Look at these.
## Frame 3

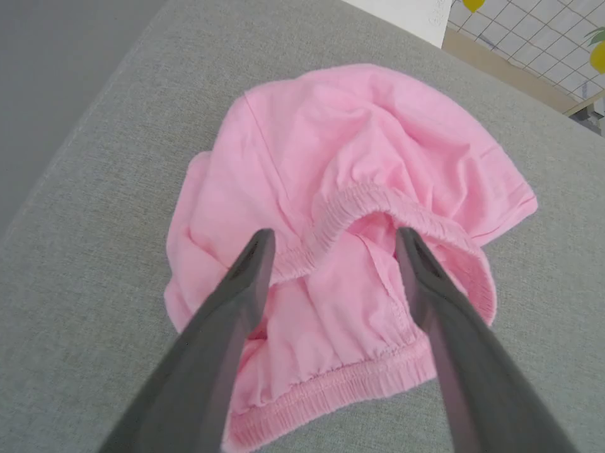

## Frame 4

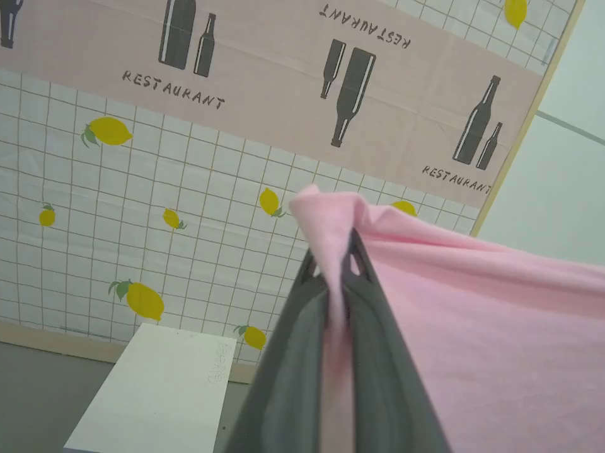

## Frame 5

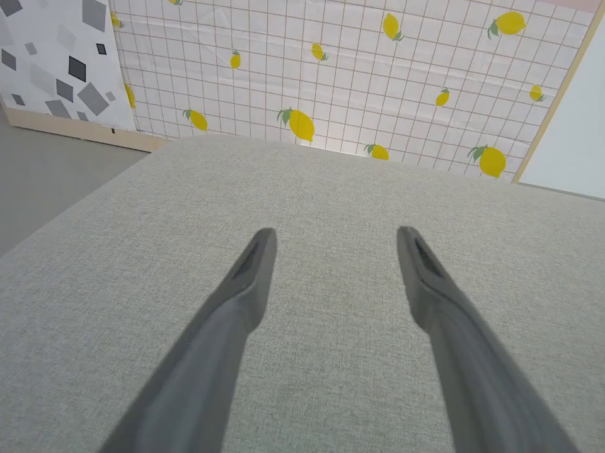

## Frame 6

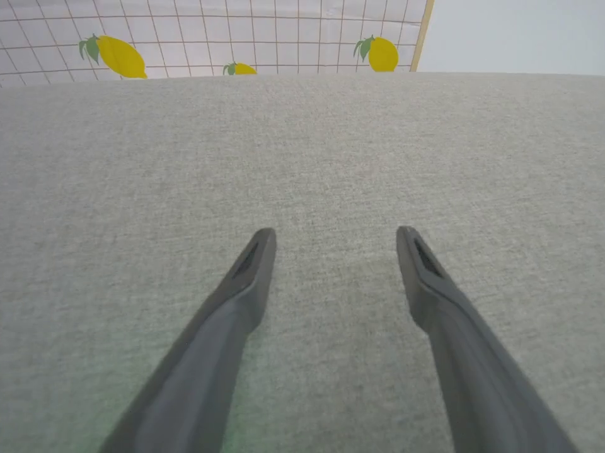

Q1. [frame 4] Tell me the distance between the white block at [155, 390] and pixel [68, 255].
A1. approx 32.4 cm

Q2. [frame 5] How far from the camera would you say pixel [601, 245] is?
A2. Pixel [601, 245] sits about 29.7 cm away.

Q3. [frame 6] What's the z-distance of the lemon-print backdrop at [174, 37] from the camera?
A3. It's roughly 63.0 cm from the lens.

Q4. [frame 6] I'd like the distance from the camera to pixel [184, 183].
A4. 13.9 cm or so.

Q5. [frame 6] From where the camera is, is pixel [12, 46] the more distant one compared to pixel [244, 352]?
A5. Yes.

